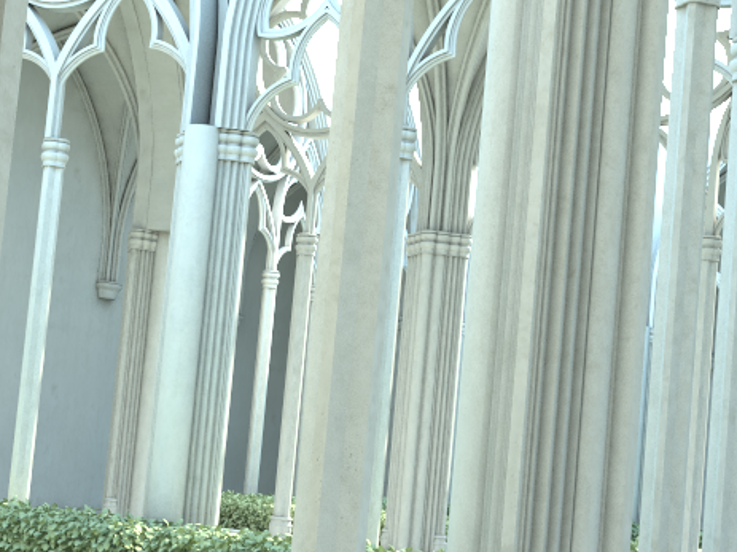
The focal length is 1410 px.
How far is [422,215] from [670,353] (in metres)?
9.22

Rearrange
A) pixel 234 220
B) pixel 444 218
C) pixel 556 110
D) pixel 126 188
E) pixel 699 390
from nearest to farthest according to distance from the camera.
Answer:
pixel 556 110
pixel 234 220
pixel 699 390
pixel 444 218
pixel 126 188

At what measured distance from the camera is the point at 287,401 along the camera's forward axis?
52.8 feet

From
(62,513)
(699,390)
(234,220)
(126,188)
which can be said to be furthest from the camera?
(126,188)

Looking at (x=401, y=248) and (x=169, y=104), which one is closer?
(x=401, y=248)

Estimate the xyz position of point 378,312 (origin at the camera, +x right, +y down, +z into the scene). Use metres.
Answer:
(0.02, 0.10, 3.64)

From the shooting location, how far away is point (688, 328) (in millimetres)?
6628

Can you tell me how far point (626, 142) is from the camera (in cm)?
509

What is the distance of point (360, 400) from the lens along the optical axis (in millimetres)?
3601

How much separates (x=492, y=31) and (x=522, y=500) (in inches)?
70.1

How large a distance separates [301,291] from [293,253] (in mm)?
12748

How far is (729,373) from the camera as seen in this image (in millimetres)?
7726

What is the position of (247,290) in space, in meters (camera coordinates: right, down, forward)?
(-2.35, 0.28, 27.35)

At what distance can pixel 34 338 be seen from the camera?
12032mm

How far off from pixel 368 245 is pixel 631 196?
1729mm

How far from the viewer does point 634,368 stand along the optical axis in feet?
16.4

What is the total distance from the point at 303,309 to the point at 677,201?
387 inches

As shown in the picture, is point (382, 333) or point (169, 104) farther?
point (169, 104)

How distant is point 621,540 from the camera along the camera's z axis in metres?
4.92

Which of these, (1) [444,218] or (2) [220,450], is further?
(1) [444,218]

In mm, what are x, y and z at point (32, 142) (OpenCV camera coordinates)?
(-5164, -2052, 21609)

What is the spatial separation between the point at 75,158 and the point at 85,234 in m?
1.24

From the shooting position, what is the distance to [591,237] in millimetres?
5004
